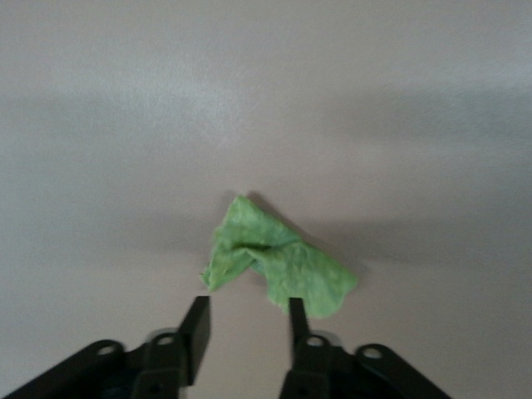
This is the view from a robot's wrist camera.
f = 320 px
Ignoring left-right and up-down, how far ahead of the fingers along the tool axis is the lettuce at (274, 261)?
81 millimeters

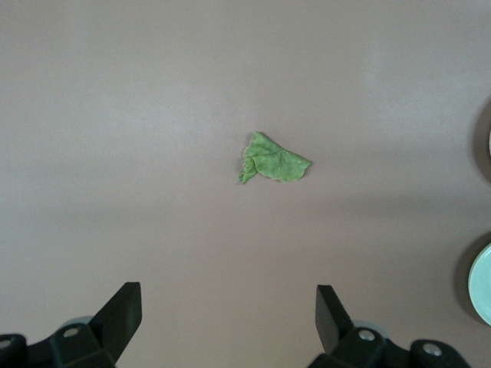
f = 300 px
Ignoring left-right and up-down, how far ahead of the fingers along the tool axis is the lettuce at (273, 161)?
360 millimeters

